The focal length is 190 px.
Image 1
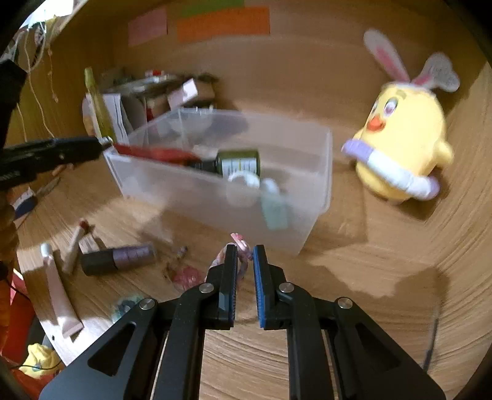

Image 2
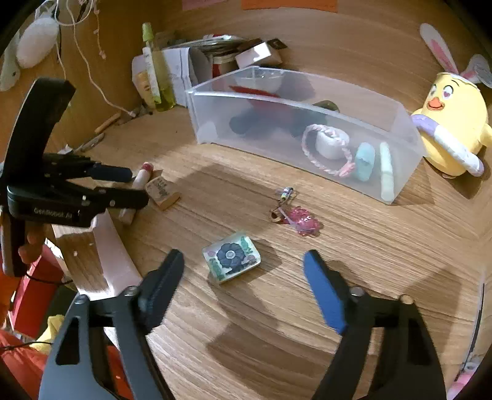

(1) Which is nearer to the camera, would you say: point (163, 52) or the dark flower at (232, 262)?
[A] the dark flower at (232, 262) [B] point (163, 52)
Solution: A
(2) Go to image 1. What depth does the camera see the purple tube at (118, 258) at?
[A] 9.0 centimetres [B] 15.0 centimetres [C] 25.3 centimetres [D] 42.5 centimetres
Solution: B
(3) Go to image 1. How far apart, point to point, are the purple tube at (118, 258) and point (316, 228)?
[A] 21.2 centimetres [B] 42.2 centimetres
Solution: A
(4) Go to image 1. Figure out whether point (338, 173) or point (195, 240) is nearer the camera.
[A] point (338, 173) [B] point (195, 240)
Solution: B
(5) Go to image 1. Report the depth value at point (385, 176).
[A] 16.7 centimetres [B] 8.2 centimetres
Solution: A
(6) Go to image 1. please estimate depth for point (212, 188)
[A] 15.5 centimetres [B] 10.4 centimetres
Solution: A
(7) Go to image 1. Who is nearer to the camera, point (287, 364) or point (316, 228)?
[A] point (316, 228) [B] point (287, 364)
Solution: B
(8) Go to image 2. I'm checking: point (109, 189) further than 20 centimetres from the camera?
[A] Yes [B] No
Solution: B
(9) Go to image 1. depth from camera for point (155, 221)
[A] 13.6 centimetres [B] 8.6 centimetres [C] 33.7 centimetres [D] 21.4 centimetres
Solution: D
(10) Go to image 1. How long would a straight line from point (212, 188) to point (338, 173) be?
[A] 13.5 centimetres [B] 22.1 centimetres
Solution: B
